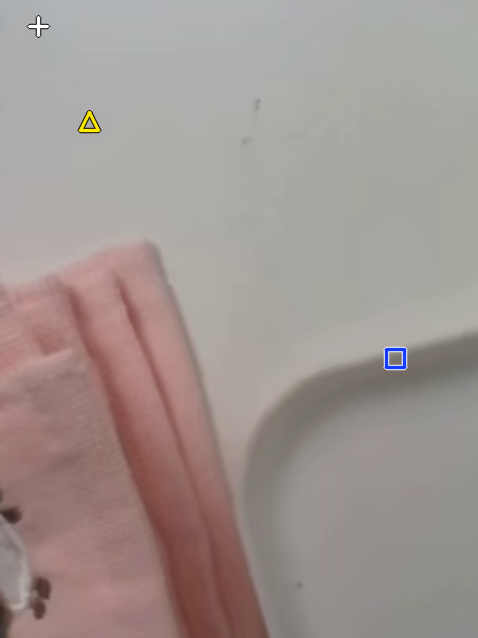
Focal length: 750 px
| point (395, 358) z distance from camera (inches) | 8.1 |
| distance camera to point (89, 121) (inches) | 8.9 |
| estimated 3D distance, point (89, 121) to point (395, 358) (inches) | 4.5 |
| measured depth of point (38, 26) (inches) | 8.9 |
